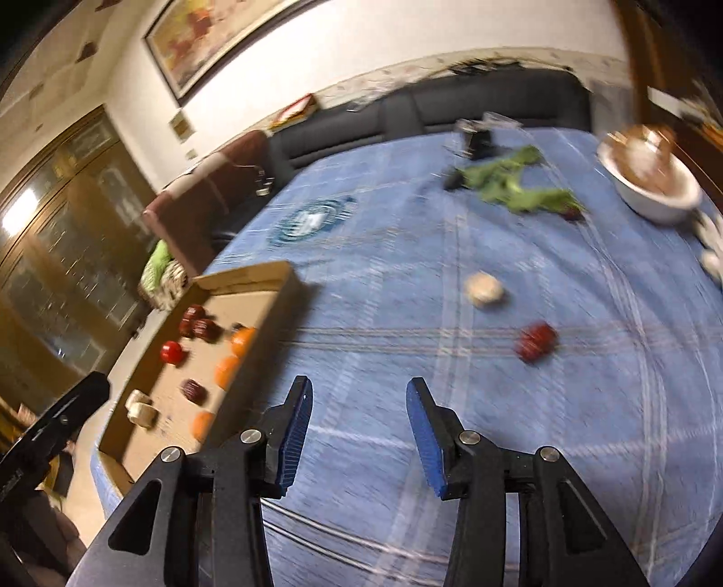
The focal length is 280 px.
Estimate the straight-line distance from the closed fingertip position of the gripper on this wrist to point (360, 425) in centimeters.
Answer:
6.7

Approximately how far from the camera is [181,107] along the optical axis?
1.565m

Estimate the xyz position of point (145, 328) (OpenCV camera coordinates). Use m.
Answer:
(-2.329, 0.192, 2.409)

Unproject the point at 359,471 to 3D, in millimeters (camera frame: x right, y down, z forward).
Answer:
(2, 103, 158)

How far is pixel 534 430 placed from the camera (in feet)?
0.434

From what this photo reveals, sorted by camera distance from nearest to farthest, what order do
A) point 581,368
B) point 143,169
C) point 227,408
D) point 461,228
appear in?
point 581,368 → point 227,408 → point 461,228 → point 143,169

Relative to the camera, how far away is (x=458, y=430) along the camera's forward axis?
8.0cm

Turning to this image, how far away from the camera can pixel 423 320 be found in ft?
0.725

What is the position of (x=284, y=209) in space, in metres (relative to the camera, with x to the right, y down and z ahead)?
(-0.143, -0.202, 0.513)

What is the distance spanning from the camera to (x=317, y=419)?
196 millimetres

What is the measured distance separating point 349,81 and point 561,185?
1479 millimetres

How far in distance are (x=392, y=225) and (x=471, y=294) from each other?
0.541ft

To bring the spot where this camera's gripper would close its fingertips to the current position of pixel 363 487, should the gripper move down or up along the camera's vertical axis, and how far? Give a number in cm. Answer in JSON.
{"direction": "down", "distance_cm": 7.5}

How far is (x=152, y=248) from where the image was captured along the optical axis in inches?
106.77

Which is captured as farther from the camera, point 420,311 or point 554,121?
point 554,121

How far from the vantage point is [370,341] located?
0.747ft

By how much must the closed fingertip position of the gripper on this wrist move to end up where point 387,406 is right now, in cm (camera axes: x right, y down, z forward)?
(2.0, 2.9, 5.5)

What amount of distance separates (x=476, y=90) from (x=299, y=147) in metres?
1.009

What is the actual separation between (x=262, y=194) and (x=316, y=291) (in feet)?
4.966

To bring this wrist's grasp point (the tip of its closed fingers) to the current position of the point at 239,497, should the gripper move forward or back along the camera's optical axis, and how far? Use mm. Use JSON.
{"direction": "back", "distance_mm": 78}

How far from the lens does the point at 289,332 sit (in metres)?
0.271

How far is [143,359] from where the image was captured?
29.2 centimetres

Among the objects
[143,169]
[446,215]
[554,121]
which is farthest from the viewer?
[143,169]

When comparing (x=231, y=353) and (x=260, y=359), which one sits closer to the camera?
(x=260, y=359)

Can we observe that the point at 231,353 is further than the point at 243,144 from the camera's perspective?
No

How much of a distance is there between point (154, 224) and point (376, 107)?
4.321 feet

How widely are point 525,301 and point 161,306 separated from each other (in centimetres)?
297.1
